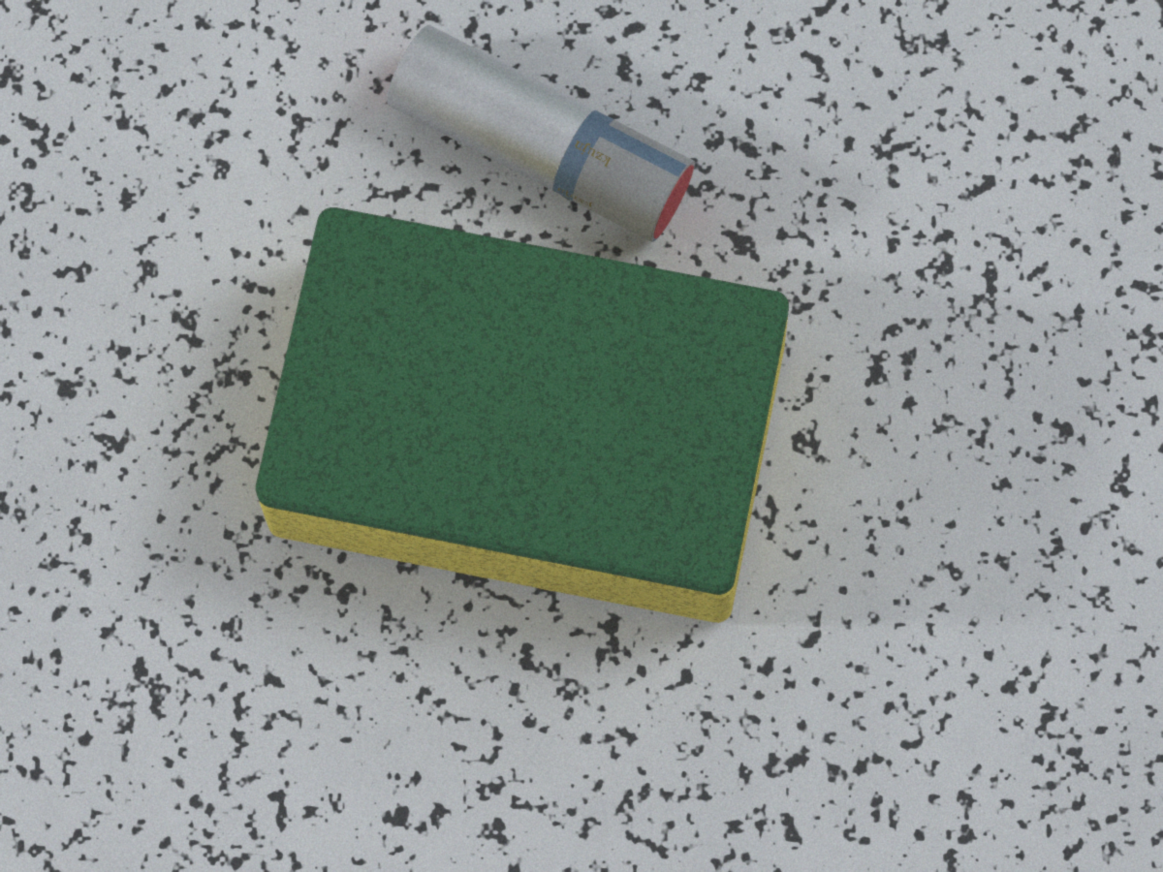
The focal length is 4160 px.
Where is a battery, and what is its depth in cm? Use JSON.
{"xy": [540, 133], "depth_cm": 94.6}
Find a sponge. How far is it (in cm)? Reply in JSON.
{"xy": [523, 414], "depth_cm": 91.4}
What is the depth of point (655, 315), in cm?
92.0
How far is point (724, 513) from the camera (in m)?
0.907
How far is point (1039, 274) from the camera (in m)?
0.957
